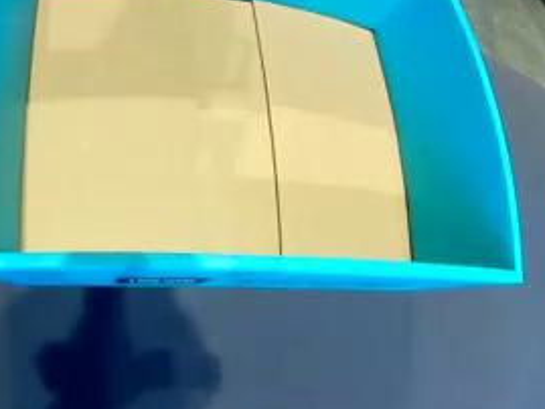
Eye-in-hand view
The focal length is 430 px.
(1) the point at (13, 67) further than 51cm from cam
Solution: nope
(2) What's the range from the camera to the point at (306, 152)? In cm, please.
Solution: approximately 39.5cm
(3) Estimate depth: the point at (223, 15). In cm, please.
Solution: approximately 40.1cm
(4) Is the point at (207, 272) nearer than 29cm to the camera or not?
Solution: yep
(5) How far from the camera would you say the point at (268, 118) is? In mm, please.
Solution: approximately 388mm
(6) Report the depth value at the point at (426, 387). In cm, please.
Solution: approximately 40.1cm
